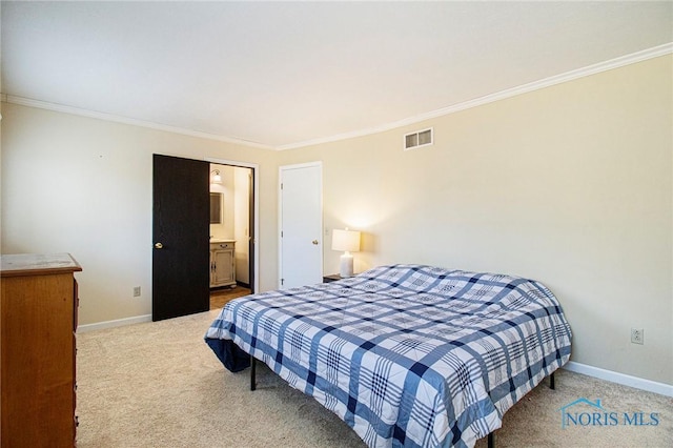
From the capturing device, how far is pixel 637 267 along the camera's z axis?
2.38 meters

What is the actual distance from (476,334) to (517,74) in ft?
6.88

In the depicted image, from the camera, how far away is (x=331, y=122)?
12.9 feet

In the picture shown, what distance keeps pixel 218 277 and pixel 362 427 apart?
4.72 metres

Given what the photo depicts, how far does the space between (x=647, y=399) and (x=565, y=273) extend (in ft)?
3.02

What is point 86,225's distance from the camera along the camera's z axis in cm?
354

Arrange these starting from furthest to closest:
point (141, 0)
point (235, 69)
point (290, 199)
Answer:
1. point (290, 199)
2. point (235, 69)
3. point (141, 0)

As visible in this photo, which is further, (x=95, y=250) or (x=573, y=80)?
(x=95, y=250)

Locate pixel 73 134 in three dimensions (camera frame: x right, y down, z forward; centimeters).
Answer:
(-274, -93, 346)

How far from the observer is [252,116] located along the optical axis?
3.70 meters

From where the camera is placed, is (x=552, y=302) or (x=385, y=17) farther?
(x=552, y=302)

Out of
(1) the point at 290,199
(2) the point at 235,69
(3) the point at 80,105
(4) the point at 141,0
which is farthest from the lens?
(1) the point at 290,199

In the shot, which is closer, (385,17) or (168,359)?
(385,17)

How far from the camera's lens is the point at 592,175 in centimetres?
256

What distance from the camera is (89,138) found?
3.56 metres

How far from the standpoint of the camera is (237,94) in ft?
10.1

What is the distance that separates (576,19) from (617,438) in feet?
7.81

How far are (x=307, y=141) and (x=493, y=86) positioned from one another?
8.64 ft

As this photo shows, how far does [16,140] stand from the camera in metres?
3.16

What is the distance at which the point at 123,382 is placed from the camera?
2457 millimetres

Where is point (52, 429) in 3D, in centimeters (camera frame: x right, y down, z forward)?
(-109, 79, 127)

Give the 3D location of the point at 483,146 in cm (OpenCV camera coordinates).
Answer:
(139, -73, 315)

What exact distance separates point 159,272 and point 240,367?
200 cm
